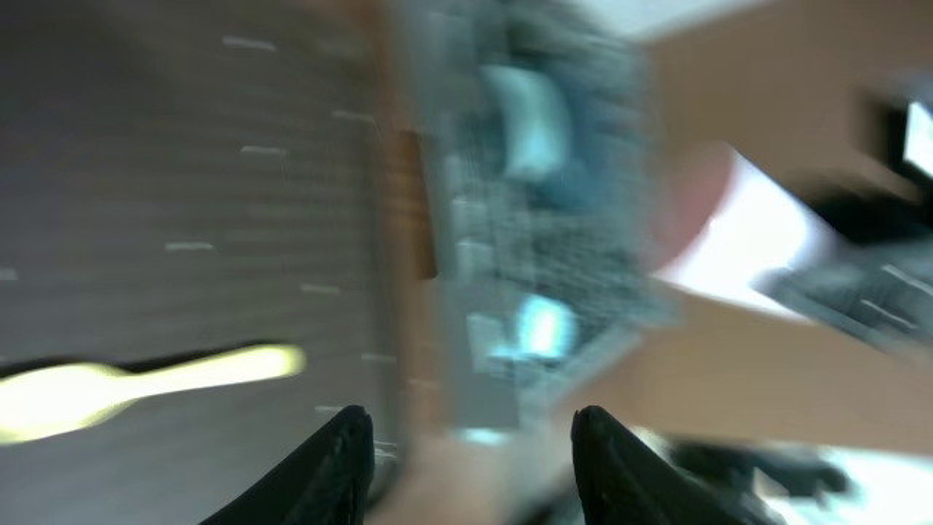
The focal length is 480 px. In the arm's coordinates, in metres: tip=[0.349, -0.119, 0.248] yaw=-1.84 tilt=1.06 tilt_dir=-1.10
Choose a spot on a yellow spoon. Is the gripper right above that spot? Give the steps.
Yellow spoon: pixel (63, 398)
Where the gripper would land: (85, 374)
Offset right in the picture ≈ -0.008 m
Offset up in the picture ≈ -0.012 m
Picture right, in the arm's axes = (cos(yaw), sin(yaw)) = (cos(-1.84), sin(-1.84)) = (-0.266, -0.964)
Picture up, in the arm's axes = (-sin(yaw), cos(yaw)) = (0.964, -0.266)
Move = offset right · picture right + offset up · picture up = -0.008 · (-0.266, -0.964) + (-0.012) · (0.964, -0.266) = (-0.009, 0.011) m
Goal = tip + move = (0.349, -0.119) + (-0.009, 0.011) = (0.340, -0.108) m
Distance to move = √((-0.009)² + 0.011²) = 0.014 m
Lined up (within 0.02 m)? 0.014 < 0.02, so yes
